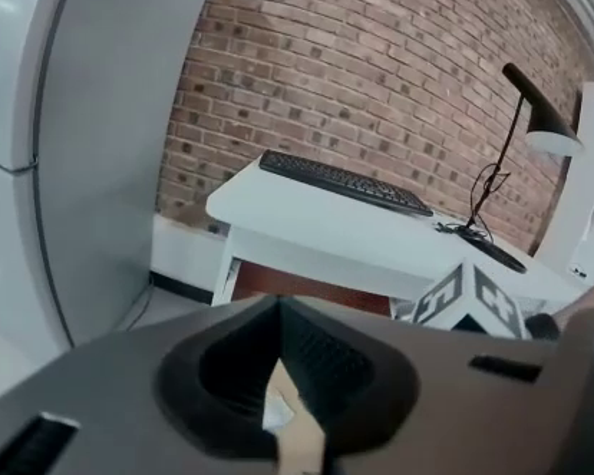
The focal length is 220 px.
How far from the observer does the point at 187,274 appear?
91.6 cm

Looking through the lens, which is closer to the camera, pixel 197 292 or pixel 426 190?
pixel 426 190

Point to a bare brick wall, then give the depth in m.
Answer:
[390,26], 0.534 m

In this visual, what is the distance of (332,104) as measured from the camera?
2.181 ft

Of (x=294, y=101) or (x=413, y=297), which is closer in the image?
(x=413, y=297)

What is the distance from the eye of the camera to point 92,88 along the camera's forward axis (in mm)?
241

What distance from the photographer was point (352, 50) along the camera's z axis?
578 mm

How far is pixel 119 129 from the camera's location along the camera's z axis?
376 millimetres

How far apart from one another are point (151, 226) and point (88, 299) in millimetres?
382

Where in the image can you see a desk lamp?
[534,106]

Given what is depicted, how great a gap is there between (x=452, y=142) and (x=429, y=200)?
0.862 feet

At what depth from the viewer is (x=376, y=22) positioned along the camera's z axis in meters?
0.53

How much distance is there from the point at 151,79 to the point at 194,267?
749 millimetres

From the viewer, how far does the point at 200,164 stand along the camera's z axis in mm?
725

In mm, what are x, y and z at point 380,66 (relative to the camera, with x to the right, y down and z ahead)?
(321, -597, 608)

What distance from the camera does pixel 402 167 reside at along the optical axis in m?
0.79

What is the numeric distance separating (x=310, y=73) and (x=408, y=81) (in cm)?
37.7

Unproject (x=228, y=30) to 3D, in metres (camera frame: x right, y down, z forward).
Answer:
(-0.225, -0.701, 0.509)

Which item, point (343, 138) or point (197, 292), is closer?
point (343, 138)
